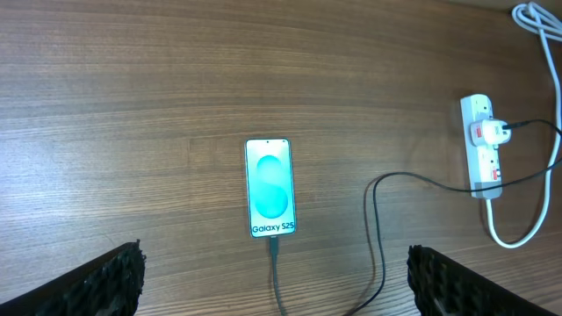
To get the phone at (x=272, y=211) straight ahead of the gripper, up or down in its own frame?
Down
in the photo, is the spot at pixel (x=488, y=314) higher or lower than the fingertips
Lower
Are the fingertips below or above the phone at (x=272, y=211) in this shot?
Below
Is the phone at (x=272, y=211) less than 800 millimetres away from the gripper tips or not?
Yes
